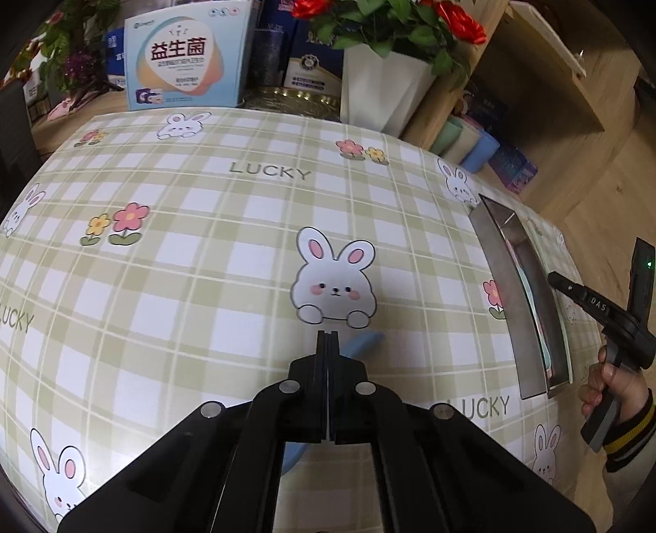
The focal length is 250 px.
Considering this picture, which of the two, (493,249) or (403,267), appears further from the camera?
(493,249)

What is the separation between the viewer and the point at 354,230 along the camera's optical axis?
24.9cm

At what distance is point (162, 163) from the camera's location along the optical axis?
0.236 metres

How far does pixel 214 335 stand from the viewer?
160 mm

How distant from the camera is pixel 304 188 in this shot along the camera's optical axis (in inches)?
10.39

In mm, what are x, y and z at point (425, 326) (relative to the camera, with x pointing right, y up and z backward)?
(89, -48, -209)

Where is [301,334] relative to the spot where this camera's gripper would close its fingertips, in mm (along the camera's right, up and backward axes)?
(-17, -10, -48)

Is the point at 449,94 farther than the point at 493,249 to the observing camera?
Yes

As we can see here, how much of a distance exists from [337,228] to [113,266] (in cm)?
21.4

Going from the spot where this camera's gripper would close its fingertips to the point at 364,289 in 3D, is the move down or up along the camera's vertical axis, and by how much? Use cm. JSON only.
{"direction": "up", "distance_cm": 2.1}

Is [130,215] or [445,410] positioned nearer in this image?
[445,410]

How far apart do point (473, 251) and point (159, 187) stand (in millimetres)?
384

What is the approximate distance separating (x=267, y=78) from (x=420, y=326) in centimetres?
61.6

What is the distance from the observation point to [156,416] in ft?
0.385

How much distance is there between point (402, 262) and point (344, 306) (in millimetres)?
83

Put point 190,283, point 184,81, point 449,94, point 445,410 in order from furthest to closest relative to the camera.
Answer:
point 184,81
point 449,94
point 190,283
point 445,410

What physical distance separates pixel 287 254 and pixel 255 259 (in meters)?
0.027

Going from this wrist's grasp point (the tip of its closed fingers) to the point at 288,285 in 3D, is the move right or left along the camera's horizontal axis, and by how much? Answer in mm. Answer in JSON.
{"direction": "left", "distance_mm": 30}

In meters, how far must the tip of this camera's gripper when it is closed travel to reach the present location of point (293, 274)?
0.084

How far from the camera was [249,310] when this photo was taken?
17.7cm

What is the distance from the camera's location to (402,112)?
14.15 inches

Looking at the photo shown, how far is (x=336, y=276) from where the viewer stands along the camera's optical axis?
21.3 cm

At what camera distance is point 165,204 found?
207mm

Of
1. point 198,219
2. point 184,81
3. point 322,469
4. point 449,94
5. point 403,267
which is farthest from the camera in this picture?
point 184,81

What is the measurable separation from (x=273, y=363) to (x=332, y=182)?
21.0 cm

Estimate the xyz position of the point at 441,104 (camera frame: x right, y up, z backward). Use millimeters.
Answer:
(193, 281, -321)

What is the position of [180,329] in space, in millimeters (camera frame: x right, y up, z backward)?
(-103, -40, -154)
